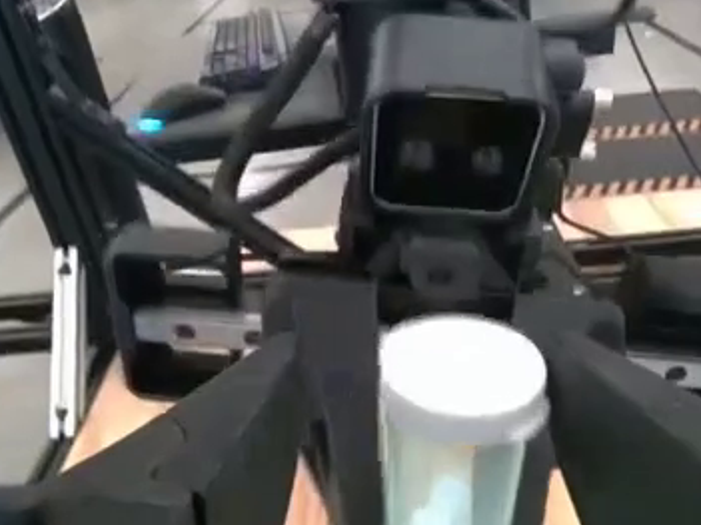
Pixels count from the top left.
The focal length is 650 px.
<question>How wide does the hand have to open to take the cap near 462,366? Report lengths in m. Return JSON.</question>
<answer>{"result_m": 0.025}</answer>
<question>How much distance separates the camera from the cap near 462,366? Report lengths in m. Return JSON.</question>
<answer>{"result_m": 0.102}</answer>
